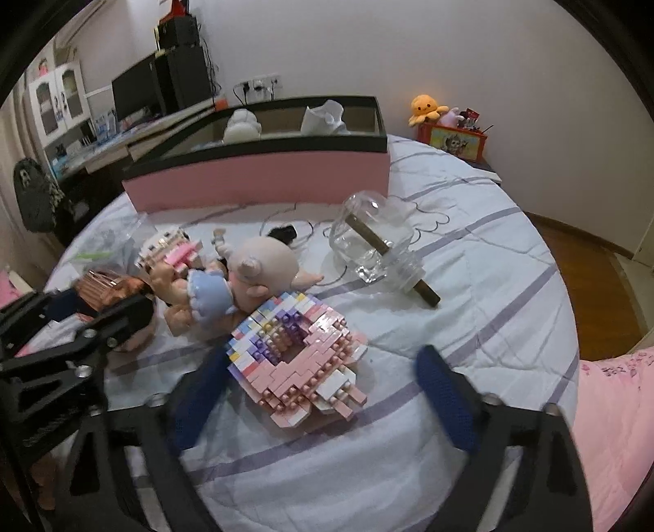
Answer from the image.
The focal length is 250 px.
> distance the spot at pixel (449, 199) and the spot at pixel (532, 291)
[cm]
10.6 cm.
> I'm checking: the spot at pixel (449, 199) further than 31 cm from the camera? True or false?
False.
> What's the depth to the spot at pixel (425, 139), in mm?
953 mm.
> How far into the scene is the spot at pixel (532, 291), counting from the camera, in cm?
12.1 cm.
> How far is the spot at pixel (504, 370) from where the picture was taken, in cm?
9.4 cm.
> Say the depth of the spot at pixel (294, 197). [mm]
196 mm.
